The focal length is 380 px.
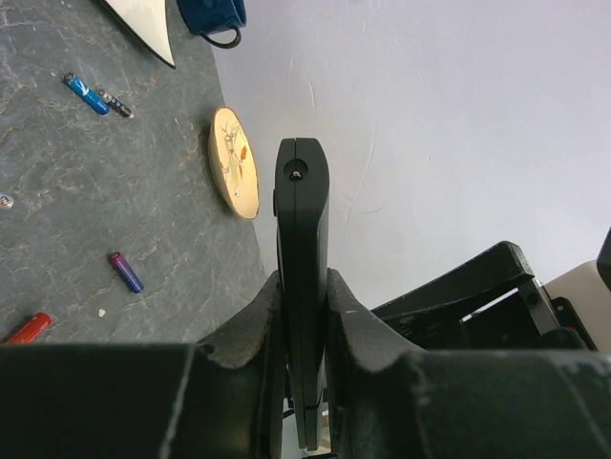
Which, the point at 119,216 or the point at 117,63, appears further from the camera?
the point at 117,63

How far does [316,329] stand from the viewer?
0.369 feet

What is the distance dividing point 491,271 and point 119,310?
11.53 inches

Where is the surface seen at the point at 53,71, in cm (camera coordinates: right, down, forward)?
(-20.6, -12.7, 29.6)

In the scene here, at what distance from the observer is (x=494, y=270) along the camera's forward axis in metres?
0.18

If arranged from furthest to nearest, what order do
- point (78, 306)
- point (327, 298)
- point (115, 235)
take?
1. point (115, 235)
2. point (78, 306)
3. point (327, 298)

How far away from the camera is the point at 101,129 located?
1.116 feet

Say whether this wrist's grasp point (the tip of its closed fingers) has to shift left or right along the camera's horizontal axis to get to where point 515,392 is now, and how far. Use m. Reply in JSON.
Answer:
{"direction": "right", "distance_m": 0.020}

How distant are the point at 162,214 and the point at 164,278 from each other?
73mm

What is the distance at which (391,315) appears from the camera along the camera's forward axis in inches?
7.61

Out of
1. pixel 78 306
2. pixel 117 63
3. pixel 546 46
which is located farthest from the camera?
pixel 546 46

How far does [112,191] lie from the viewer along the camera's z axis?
0.34m

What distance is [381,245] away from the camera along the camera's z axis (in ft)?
2.56

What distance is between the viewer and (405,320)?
0.19m

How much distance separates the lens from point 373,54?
0.70 meters

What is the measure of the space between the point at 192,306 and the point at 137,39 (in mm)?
319

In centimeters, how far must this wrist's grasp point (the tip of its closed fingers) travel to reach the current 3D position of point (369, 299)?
68.3

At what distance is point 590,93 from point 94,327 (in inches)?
33.47

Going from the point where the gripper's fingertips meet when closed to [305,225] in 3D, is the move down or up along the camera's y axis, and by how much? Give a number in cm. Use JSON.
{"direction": "up", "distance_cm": 2.1}

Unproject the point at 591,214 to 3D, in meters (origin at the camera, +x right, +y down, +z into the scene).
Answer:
(0.548, -0.031, 0.725)

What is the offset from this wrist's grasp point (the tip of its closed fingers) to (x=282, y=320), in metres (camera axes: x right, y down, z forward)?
(-0.006, 0.006, -0.045)

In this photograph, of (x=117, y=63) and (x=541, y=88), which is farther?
(x=541, y=88)

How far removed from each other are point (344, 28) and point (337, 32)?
0.01 meters

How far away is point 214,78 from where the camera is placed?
68.1cm

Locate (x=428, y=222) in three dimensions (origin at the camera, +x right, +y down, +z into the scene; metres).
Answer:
(0.238, -0.016, 0.763)

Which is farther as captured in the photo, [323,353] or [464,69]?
[464,69]

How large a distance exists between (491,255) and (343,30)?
0.65 metres
